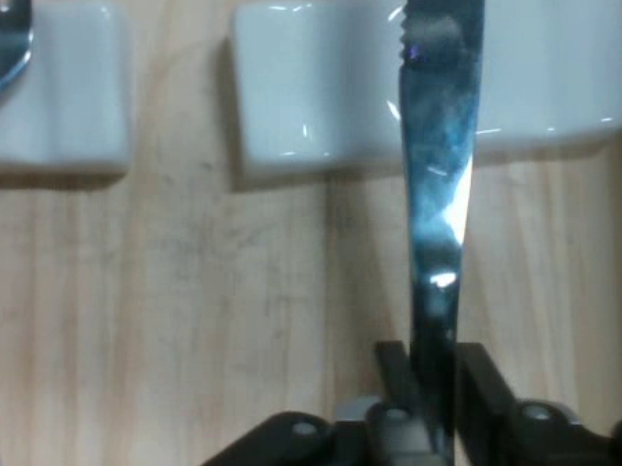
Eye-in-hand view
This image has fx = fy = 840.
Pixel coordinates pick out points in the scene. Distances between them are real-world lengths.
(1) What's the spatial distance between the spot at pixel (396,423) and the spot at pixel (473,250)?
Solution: Approximately 118 millimeters.
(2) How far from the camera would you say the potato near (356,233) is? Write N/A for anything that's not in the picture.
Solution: N/A
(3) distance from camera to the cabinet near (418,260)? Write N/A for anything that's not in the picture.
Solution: N/A
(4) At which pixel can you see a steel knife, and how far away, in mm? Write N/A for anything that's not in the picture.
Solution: (442,143), 171 millimeters
